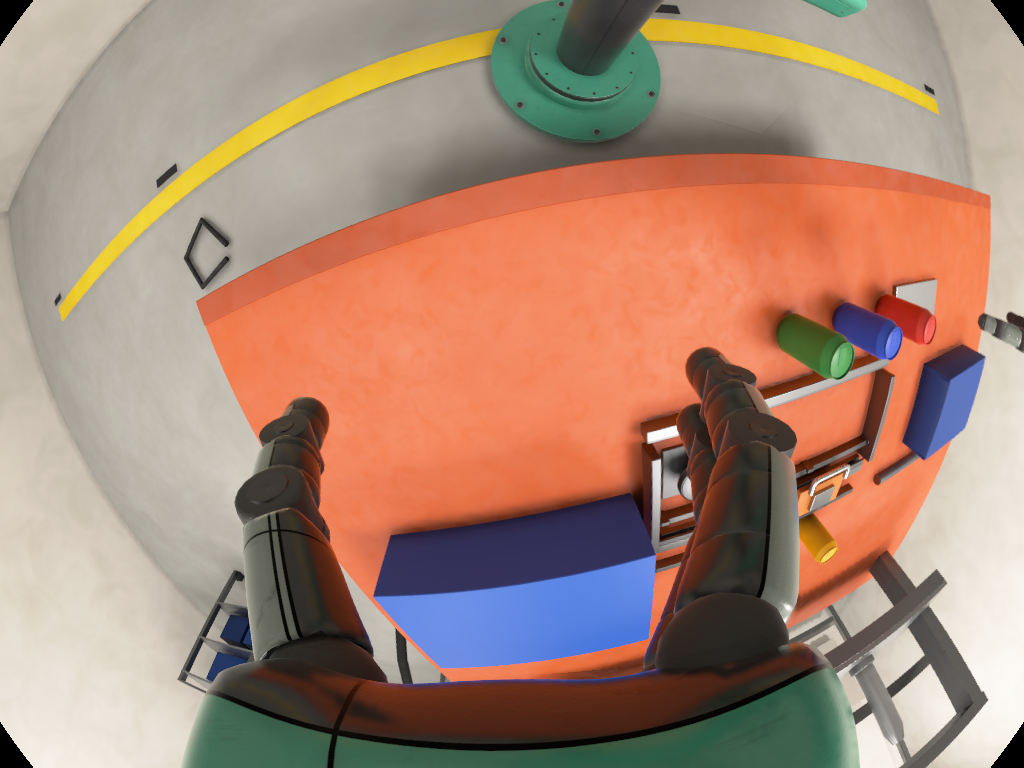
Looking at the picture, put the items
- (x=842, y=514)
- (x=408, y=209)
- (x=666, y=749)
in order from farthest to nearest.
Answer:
(x=842, y=514) > (x=408, y=209) > (x=666, y=749)

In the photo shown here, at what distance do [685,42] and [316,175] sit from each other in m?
1.353

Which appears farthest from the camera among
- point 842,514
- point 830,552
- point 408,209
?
point 842,514

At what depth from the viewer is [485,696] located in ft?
0.093

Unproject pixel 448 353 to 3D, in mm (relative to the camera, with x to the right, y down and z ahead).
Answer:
(-76, -36, 436)

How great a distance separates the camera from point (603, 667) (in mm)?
848

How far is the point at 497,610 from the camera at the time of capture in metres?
0.460

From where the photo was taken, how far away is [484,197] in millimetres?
360

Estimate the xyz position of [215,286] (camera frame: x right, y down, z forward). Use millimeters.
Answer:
(-1179, -388, 1103)

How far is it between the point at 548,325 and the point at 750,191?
0.318m

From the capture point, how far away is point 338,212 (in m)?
1.038

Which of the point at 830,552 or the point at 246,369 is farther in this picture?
the point at 830,552

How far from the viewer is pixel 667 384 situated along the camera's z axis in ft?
1.512

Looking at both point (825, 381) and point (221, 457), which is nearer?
point (825, 381)

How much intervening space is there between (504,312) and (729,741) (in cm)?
41.7

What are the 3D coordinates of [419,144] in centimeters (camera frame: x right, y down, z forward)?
(-28.9, -74.7, 96.2)

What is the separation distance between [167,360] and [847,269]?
7.604ft

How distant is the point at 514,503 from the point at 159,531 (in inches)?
123.84

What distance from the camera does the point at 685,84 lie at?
0.864m

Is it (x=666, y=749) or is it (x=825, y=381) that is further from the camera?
(x=825, y=381)

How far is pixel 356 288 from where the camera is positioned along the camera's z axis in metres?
0.398

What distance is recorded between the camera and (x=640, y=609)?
47.9 cm

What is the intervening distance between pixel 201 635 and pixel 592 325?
9.012 ft
